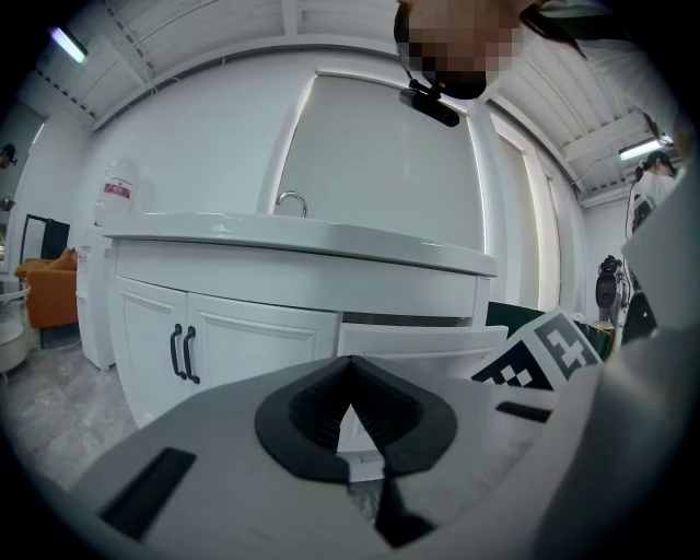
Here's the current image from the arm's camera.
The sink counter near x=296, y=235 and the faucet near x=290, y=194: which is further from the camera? faucet
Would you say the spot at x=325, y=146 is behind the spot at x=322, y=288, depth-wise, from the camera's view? Yes
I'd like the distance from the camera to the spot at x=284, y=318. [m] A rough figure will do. 0.26
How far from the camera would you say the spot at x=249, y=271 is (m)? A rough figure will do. 0.25
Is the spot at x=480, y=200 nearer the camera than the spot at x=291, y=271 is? No
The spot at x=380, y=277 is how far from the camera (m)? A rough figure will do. 0.28
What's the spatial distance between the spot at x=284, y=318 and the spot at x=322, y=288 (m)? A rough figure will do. 0.08
